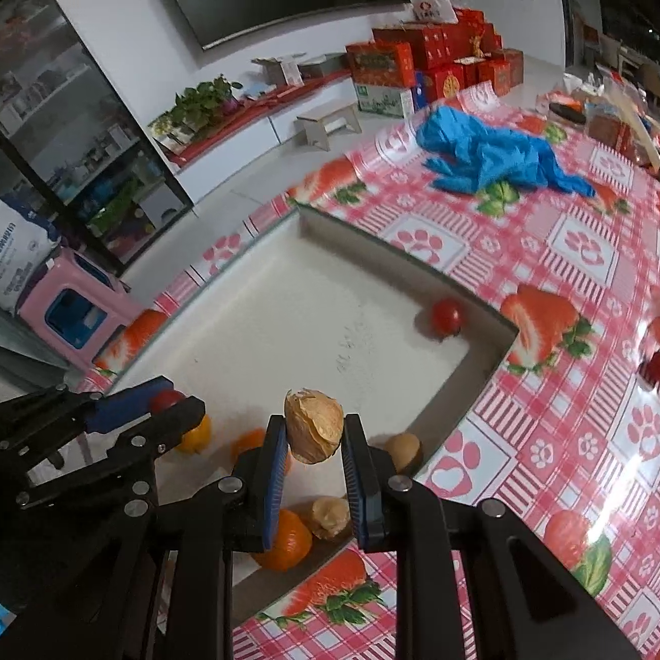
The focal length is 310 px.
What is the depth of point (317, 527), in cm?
15.3
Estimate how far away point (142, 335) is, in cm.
25.9
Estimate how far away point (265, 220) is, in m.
0.275
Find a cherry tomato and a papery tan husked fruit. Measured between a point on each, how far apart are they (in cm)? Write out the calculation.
Cherry tomato: pixel (445, 317), depth ≈ 19.1 cm
Papery tan husked fruit: pixel (312, 413), depth ≈ 10.8 cm
Gap across the image ≈ 9.7 cm
Depth gap = 19.1 − 10.8 = 8.3 cm
Distance = √(gap across the image² + depth gap²) = √(9.7² + 8.3²) = 12.8 cm
